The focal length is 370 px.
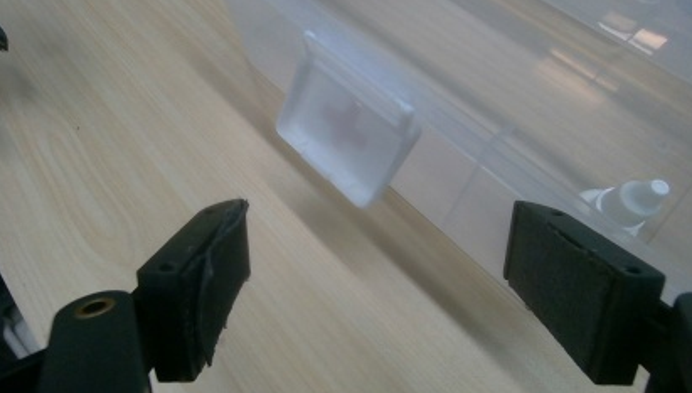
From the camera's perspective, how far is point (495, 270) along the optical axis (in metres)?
0.21

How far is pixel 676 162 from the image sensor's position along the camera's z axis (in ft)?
0.79

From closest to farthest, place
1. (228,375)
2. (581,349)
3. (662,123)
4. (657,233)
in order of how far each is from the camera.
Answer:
(581,349) < (228,375) < (657,233) < (662,123)

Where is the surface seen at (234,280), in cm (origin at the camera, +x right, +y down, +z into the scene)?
(-2.7, 2.0, 8.7)

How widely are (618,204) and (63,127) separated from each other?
376 mm

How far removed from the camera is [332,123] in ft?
0.59

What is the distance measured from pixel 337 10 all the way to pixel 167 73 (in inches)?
5.68

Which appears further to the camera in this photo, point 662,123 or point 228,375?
point 662,123

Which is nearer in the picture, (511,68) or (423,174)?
(423,174)

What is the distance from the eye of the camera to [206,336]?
0.236 ft

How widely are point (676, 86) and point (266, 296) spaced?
1.044 ft

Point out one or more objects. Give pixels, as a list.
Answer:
- small bottle [630, 201]

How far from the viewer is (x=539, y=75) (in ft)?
0.89

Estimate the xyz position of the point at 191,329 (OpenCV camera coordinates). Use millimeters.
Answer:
(-29, 25, 69)

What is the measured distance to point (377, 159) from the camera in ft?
0.54

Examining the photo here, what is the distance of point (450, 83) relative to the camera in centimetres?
26.9

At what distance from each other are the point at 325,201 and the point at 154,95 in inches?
6.16

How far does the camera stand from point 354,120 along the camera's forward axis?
0.558 feet
